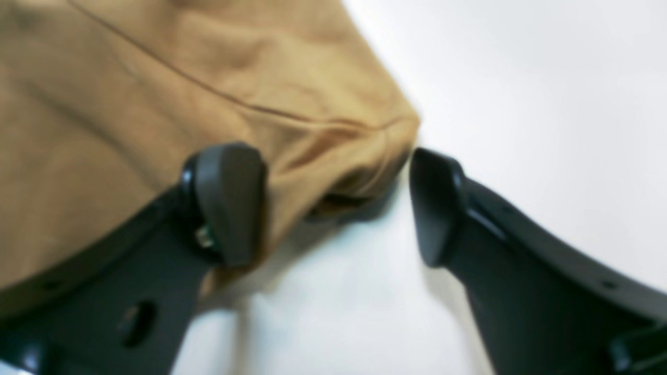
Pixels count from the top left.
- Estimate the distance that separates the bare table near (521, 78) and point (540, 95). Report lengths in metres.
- 0.011 m.
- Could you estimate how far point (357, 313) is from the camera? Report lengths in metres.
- 0.116 m.
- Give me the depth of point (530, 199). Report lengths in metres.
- 0.122 m.
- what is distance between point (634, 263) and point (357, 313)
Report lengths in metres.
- 0.121 m.
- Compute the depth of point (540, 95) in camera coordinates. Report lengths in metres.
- 0.126 m.
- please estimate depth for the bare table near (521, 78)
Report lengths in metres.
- 0.127 m.
